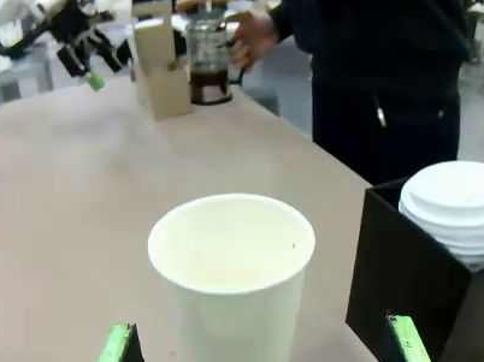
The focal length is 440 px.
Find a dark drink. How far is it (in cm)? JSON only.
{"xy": [210, 83], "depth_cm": 90.2}
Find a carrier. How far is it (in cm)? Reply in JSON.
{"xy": [160, 69], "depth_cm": 89.5}
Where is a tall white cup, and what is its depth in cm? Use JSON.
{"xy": [231, 308], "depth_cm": 20.4}
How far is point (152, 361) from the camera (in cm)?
36.2
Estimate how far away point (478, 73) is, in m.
4.775
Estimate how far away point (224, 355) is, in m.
0.229
